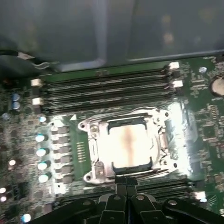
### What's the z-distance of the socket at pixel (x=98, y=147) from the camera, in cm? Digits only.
19.8

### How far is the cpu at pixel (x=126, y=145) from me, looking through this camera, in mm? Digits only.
196

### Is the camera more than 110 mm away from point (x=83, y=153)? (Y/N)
Y

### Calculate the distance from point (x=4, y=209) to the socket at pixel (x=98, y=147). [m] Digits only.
0.117

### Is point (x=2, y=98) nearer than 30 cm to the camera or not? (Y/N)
Y

